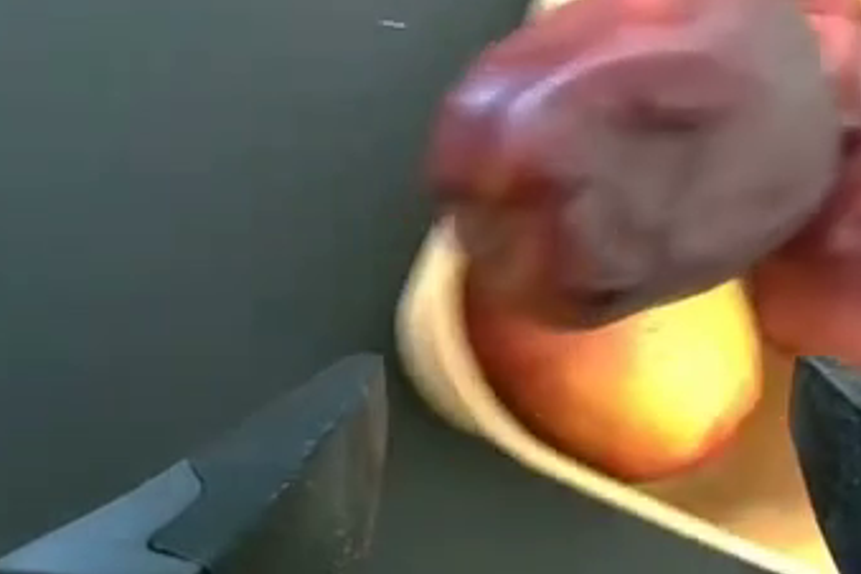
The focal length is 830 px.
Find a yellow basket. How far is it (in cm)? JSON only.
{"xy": [730, 504], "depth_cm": 24.0}
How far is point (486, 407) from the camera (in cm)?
19.0
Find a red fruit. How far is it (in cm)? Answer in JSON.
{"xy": [633, 153], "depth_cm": 17.6}
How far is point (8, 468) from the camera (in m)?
0.215
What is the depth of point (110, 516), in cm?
6.5
